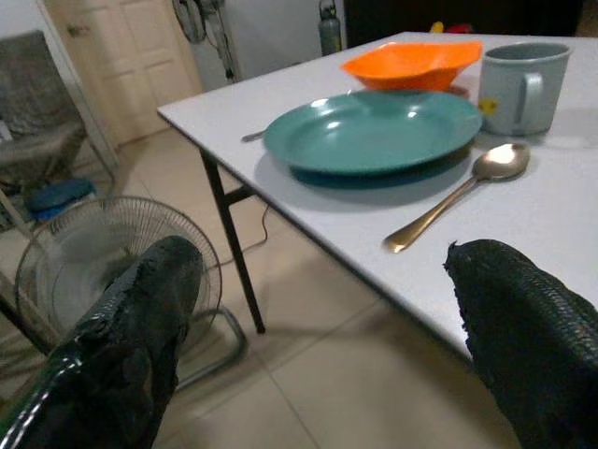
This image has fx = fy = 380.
[request] How much extra distance from the camera does the tiled floor located at <308, 374> have compared with pixel <549, 401> (inches)? Digits only.
[reply] 35.9
[request] Could you estimate how far pixel <378, 138> is from the camera (inches)? Digits only.
[reply] 17.4
[request] What depth would a depth sensor at the camera report for pixel <562, 305> (inches)? Digits only.
[reply] 2.6
[request] Ranking pixel <574, 354> and pixel <105, 268> by distance from the camera, which comes out farther?
[reply] pixel <105, 268>
[request] depth from camera for pixel <523, 356>
In inches, please. Digits only.
[reply] 2.8
[request] Depth of pixel <432, 70> from the viewer (inches)? Digits only.
[reply] 17.9
[request] How far is it from the tiled floor located at <308, 374> over to pixel <549, 401> (inches)? Digits only.
[reply] 38.7
